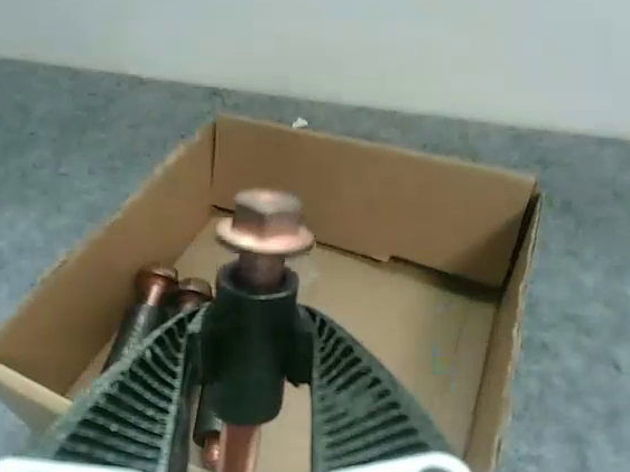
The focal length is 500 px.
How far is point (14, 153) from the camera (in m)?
0.33
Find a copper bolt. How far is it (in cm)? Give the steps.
Pixel: (155, 279)
Endpoints: (141, 295), (167, 267)
Size in the image = sqrt((167 - 141)^2 + (295 - 267)^2) = 38 px
Actual size: about 1.6 cm
Distance = focal length * actual size / size in the image = 500 * 1.6 / 38 = 21.1 cm
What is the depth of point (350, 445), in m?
0.08
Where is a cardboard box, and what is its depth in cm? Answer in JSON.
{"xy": [419, 262], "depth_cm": 23.0}
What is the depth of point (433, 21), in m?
0.30
